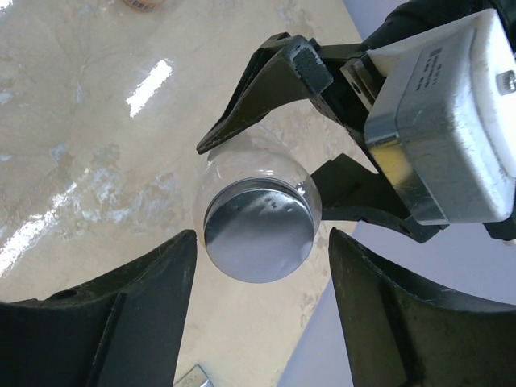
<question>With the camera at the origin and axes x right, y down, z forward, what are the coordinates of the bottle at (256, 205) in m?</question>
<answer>-0.004, 0.003, 0.145</answer>
